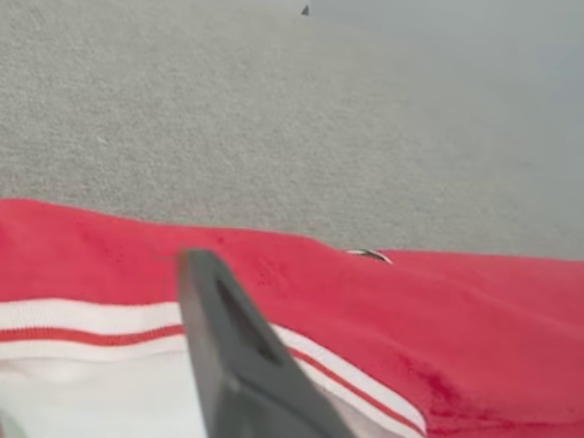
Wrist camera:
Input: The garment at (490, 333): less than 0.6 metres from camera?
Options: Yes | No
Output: Yes
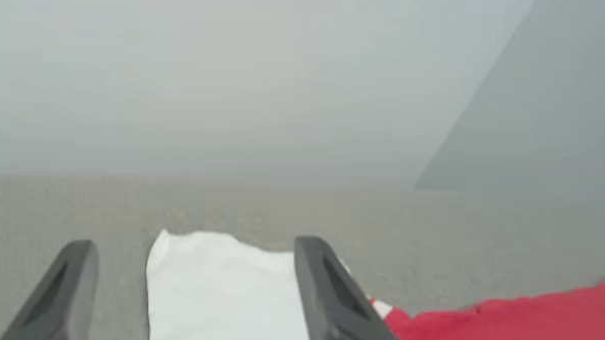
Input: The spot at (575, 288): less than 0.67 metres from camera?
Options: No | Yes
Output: Yes
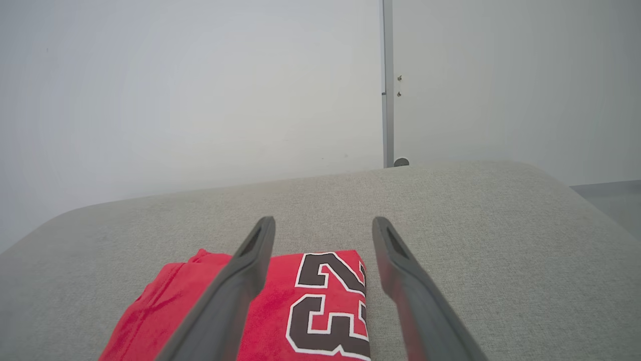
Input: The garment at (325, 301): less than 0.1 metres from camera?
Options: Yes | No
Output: No
